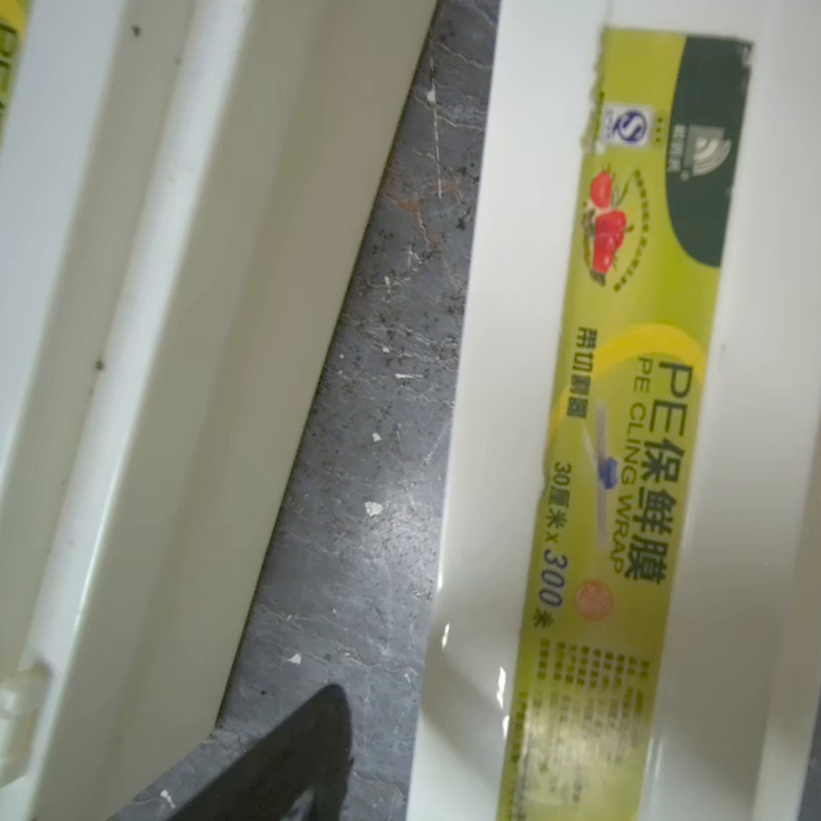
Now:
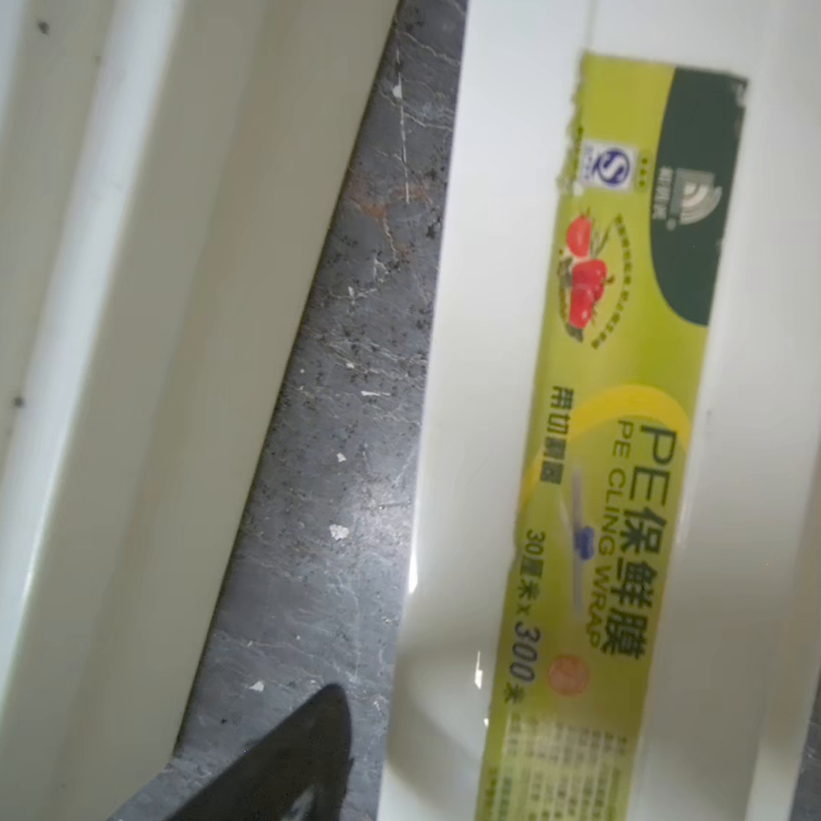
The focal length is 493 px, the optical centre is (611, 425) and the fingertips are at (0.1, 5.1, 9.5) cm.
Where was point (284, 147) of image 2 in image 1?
[332, 143]
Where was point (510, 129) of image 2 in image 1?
[539, 99]
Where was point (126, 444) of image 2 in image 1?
[188, 410]
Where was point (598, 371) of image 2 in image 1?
[619, 312]
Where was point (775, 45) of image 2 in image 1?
[778, 13]
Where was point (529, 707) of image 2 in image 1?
[557, 632]
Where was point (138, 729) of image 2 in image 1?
[184, 700]
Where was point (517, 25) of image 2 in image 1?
[545, 12]
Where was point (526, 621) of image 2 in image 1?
[555, 549]
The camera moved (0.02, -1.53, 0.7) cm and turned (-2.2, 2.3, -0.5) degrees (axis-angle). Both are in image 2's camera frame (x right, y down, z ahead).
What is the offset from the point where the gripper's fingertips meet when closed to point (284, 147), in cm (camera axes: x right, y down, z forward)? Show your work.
In image 1: (332, 143)
Lens distortion: small
Corrected for the turn = (332, 143) rotated by (2.2, -2.3, 0.5) degrees = (301, 107)
Parallax in y = 107 - 147 = -40 px
Pixels from centre = 107 - 425 = -318 px
Depth = (focal length * move down - pixels from centre * move ahead) / parallax = (493 * (-1.53) - (-318) * 0.7) / (-40) = (-754.29 - (-222.6)) / (-40) = -531.69 / (-40) = 13.3 cm
Right of the camera ≈ -8.8 cm
Down from the camera ≈ -7.0 cm
Offset = (right, down, depth) - fingertips = (-8.8, -7.0, 13.3) - (0.1, 5.1, 9.5) = (-8.9, -12.1, 3.8) cm
If I closed now, would that point be between the fingertips? no
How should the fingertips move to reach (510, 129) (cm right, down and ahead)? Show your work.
In image 1: (539, 99)
Lens distortion: small
Corrected for the turn = (539, 99) rotated by (2.2, -2.3, 0.5) degrees = (519, 68)
Parallax in y = 68 - 129 = -61 px
Pixels from centre = 68 - 425 = -357 px
Depth = (focal length * move down - pixels from centre * move ahead) / parallax = (493 * (-1.53) - (-357) * 0.7) / (-61) = (-754.29 - (-249.9)) / (-61) = -504.39 / (-61) = 8.3 cm
Right of the camera ≈ -1.7 cm
Down from the camera ≈ -4.6 cm
Offset = (right, down, depth) - fingertips = (-1.7, -4.6, 8.3) - (0.1, 5.1, 9.5) = (-1.8, -9.7, -1.2) cm
If I closed now, would that point be between the fingertips? no
